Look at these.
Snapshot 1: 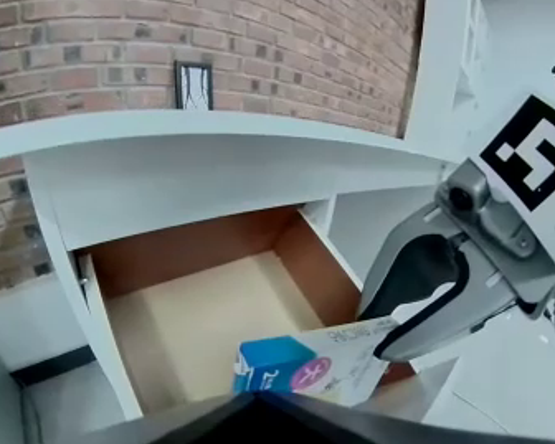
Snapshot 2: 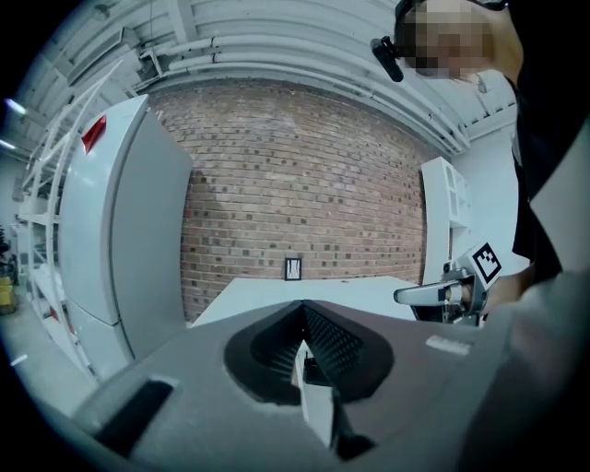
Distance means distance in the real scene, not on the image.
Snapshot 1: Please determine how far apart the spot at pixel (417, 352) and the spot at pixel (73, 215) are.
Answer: about 26.4 centimetres
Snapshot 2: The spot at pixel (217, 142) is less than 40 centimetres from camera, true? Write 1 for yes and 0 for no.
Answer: 0
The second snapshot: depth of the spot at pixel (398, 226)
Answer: about 113.5 centimetres
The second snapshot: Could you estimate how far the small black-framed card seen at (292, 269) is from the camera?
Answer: about 90.7 centimetres
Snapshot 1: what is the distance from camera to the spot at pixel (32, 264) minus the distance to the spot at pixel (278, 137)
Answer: about 25.5 centimetres
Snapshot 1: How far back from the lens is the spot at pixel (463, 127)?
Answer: about 184.0 centimetres
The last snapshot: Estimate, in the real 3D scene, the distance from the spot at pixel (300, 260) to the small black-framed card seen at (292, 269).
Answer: about 7.9 centimetres
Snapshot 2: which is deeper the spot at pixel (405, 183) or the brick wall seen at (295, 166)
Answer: the spot at pixel (405, 183)
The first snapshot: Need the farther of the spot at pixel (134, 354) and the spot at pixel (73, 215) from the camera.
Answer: the spot at pixel (134, 354)
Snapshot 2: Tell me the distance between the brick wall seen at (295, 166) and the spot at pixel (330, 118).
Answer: about 63.0 centimetres
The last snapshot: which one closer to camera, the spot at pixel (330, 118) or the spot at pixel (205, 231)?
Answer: the spot at pixel (205, 231)
